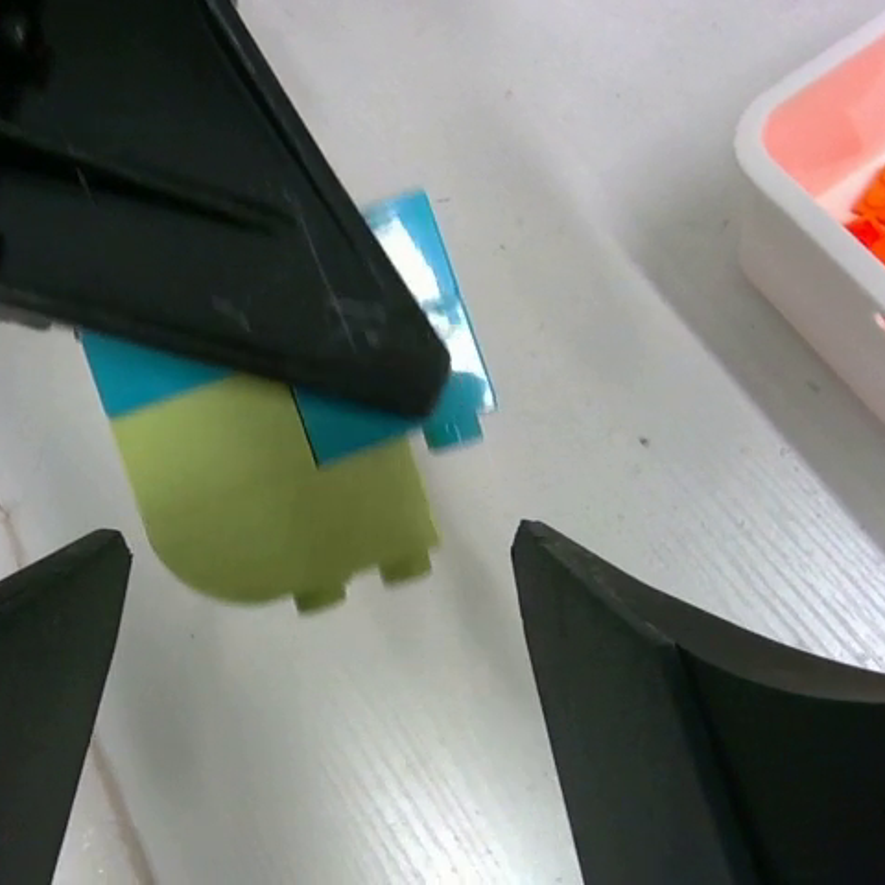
> Where is the yellow-green lego left-right relative to the gripper fingers, and how far (cm)? Roughly is fine. Just the number. Count right as positive.
-1
